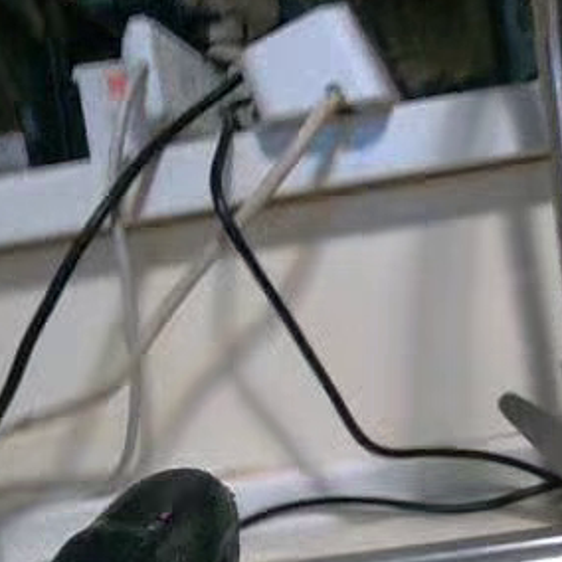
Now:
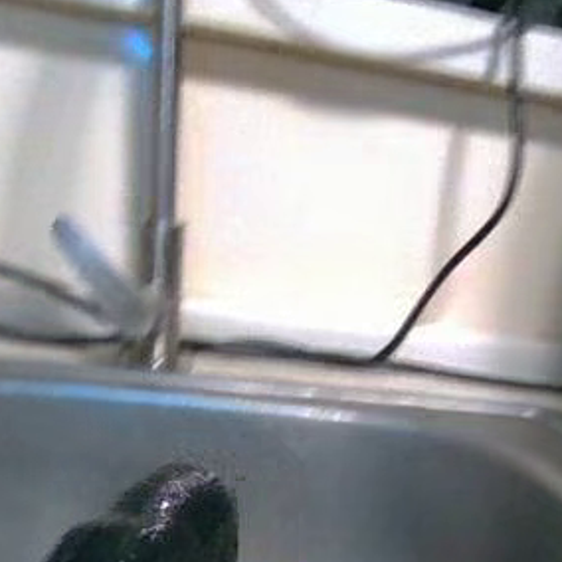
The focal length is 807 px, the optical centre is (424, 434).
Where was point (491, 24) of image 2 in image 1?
out of view
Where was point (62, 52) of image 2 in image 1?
[442, 215]
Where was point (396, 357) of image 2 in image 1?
out of view
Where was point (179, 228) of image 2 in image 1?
out of view
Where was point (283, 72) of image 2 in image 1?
out of view
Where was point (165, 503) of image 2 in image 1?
on the gripper
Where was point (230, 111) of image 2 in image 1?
out of view
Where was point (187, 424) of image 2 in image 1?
out of view
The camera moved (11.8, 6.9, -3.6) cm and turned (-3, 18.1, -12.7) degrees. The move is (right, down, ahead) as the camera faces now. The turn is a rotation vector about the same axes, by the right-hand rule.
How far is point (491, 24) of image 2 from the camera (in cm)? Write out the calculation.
In image 1: out of view, so can't triangulate
Estimated depth ≈ 51.6 cm
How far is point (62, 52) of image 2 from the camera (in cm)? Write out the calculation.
In image 1: (442, 215)
Lens distortion: small
Corrected for the turn = (442, 215) rotated by (3, -18.1, 12.7) degrees = (237, 141)
Disparity in x = 237 - 62 = 175 px
Pixels from centre = 237 - 424 = -187 px
Depth = (focal length * move right - pixels from centre * move ahead) / disparity = (807 * 11.8 - (-187) * (-3.6)) / 175 = (9522.6 - 673.2) / 175 = 8849.4 / 175 = 50.6 cm
